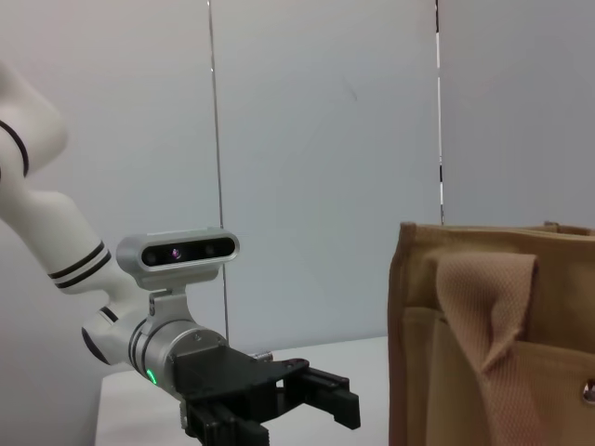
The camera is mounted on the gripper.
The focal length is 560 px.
Query: Does the spot at column 168, row 432 or the spot at column 531, row 45 sit farther from the camera? Return JSON.
Result: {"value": "spot at column 531, row 45"}
Query: Tell me the distance between the camera and the spot at column 79, row 408. In centimetres, please. Return JSON.
Result: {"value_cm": 83.3}
Query: What depth would a depth sensor at the camera report for the spot at column 522, row 146 (centimetres)? Return JSON.
Result: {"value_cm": 81.6}
